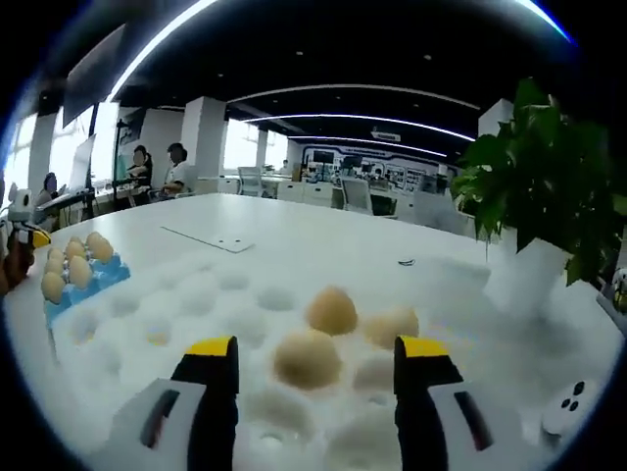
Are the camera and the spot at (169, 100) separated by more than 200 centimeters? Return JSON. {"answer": true}
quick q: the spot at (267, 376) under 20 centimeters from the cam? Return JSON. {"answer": true}
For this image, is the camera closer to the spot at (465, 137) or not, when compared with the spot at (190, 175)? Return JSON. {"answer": false}
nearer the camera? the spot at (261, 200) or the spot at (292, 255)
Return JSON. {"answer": "spot at (292, 255)"}
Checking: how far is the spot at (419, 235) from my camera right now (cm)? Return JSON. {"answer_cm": 60.1}
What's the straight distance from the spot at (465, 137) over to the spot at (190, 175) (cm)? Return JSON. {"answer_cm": 517.2}
